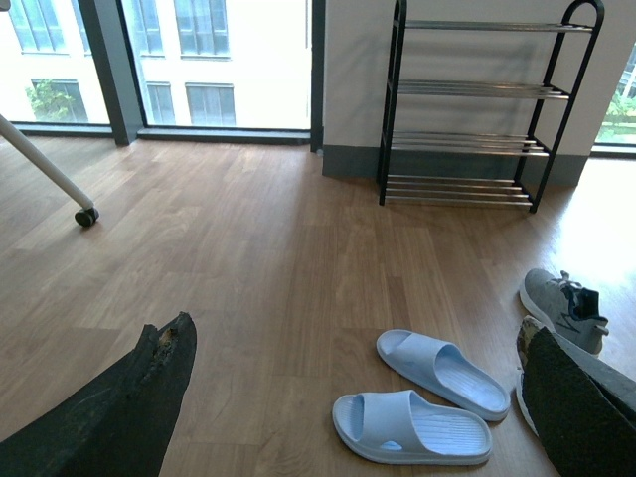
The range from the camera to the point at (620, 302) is 867 mm.
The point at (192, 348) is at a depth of 99 mm.
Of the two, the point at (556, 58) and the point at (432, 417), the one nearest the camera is the point at (432, 417).
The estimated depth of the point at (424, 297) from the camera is 883 mm.
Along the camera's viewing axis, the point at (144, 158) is 1638 mm out.
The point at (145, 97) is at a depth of 1939 mm.
